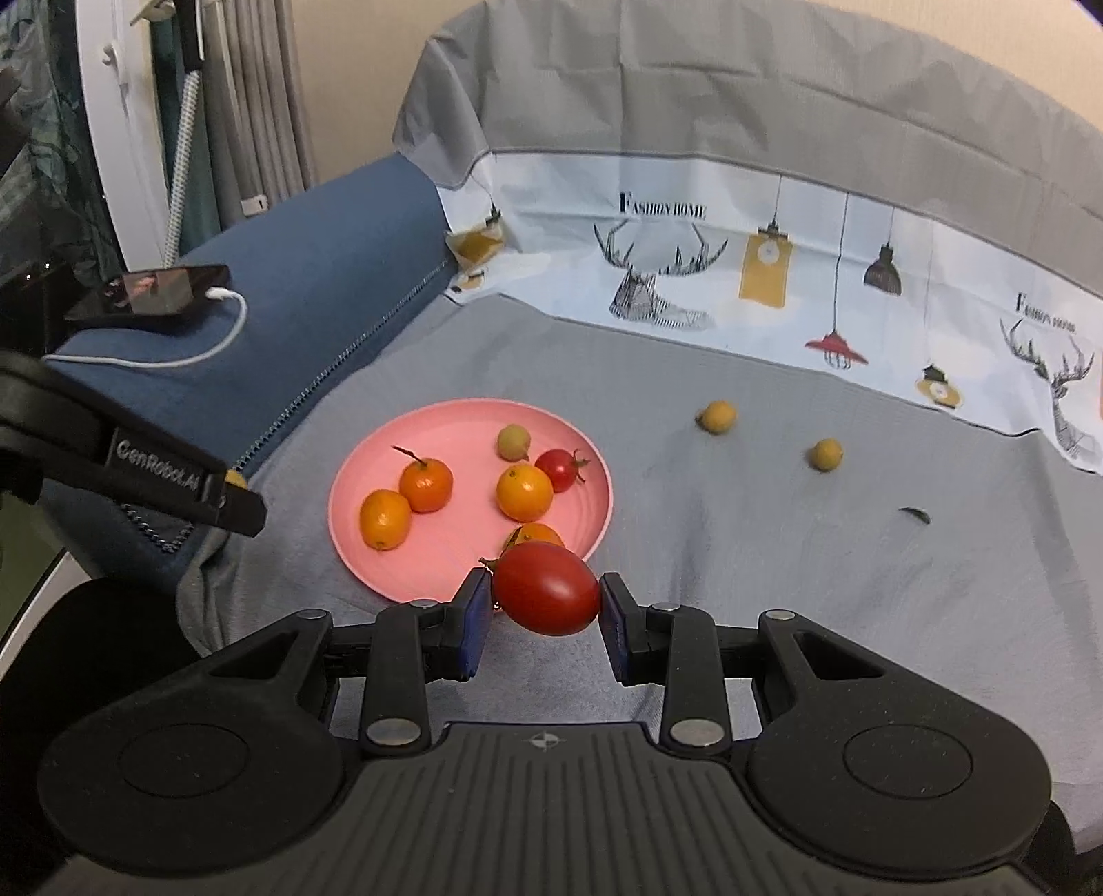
**With the red cherry tomato near 545,589 as the destination, does the pink plate near 446,542 travel closer to the camera or farther from the camera?**
Closer

**Taking the pink plate near 446,542 as the reference point, is the phone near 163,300 to the right or to the left in the picture?**
Left

**Where is the red cherry tomato near 545,589 relative to the phone in the image, left or right?**
Right

**To get the phone over to the red cherry tomato near 545,589, would it have to move closer to the camera or farther from the camera?**
Closer

